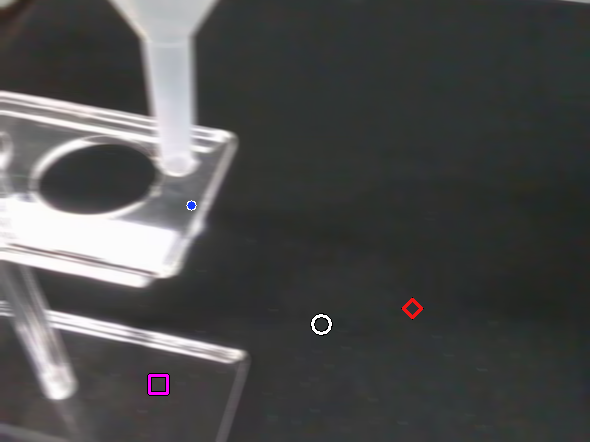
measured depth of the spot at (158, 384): 38.7 cm.
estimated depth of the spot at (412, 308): 43.5 cm.
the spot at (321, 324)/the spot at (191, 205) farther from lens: The spot at (321, 324).
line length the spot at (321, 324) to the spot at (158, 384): 10.8 cm.
